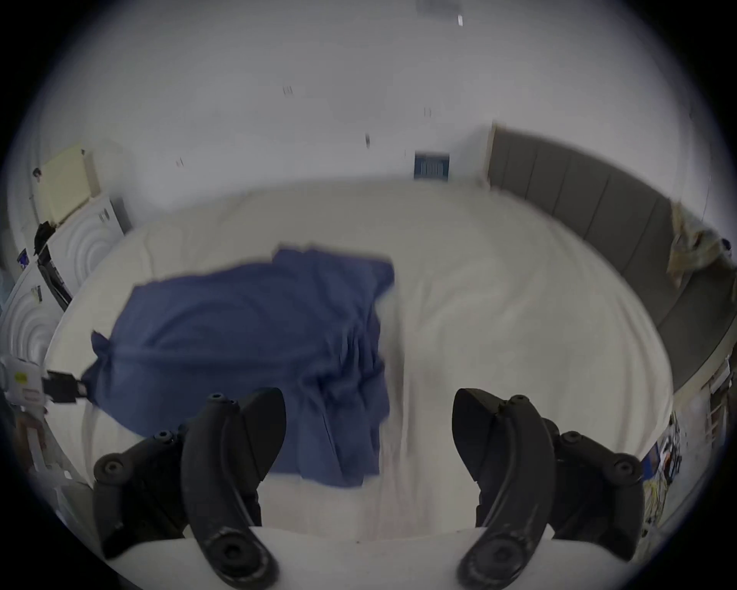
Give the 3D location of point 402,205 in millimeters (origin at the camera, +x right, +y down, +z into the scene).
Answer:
(92, -245, 559)

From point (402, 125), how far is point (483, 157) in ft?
1.489

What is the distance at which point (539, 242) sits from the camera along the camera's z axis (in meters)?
0.411

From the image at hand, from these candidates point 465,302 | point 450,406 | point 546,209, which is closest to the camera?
point 450,406

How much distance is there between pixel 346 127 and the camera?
770 millimetres

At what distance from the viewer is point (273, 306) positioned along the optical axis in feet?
1.015

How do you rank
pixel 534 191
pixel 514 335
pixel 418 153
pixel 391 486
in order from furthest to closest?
pixel 418 153, pixel 534 191, pixel 514 335, pixel 391 486

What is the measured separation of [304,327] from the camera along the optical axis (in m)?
0.279

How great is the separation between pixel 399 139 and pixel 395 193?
427 mm

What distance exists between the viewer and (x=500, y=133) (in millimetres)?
666

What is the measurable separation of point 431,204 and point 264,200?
55.4cm

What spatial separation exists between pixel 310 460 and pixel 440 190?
781 mm

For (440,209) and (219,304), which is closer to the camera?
(219,304)

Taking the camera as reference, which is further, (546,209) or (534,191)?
(534,191)

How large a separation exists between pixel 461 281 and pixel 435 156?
2.830ft

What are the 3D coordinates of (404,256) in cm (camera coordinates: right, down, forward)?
(6.4, -7.0, 38.7)

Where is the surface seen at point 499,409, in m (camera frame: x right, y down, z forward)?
(0.054, 0.047, 0.071)

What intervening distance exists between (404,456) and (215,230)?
68.9 cm

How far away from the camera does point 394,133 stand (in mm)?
804

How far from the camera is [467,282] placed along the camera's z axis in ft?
1.092

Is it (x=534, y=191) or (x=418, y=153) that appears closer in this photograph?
(x=534, y=191)

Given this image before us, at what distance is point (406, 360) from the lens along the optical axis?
0.248 metres

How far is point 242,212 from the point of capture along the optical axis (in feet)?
1.968
